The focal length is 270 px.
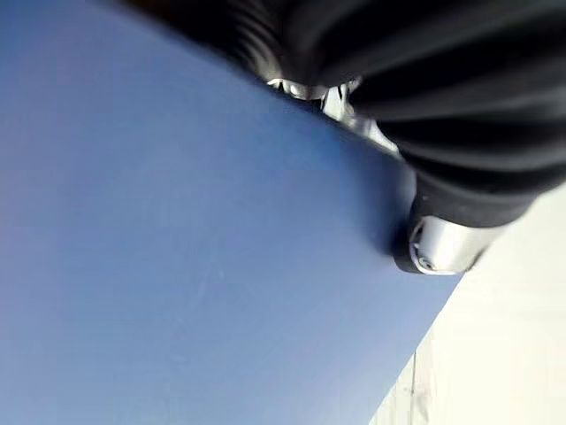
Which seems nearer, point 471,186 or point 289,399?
point 471,186

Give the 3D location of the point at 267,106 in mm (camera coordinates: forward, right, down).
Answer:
(69, -6, -29)

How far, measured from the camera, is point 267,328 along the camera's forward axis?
0.091 meters

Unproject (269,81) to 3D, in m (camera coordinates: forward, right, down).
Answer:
(0.074, -0.006, -0.038)

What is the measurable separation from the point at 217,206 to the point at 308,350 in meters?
0.070

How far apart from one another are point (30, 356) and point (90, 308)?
1.6cm

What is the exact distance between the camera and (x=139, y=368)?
0.242ft

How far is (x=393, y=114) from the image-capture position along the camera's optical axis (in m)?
0.066

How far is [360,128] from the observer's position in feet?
0.293

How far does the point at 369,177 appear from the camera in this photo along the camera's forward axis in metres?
0.093

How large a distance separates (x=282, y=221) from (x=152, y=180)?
36 millimetres

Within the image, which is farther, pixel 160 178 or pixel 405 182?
pixel 405 182

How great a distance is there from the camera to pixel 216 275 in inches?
3.01

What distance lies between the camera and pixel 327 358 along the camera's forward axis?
11.4 cm

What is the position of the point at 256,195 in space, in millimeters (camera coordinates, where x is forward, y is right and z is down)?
(74, -10, -7)

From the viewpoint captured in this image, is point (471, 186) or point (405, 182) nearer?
point (471, 186)

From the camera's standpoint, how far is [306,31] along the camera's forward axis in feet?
0.196

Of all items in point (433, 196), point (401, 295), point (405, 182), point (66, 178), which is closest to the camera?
point (66, 178)

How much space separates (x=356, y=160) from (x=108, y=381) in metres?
0.095

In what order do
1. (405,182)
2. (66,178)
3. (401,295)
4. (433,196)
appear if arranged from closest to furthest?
(66,178) → (433,196) → (405,182) → (401,295)

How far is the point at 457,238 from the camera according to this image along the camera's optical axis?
0.289 ft

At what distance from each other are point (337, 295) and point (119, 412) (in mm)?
77

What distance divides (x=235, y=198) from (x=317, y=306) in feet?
0.175
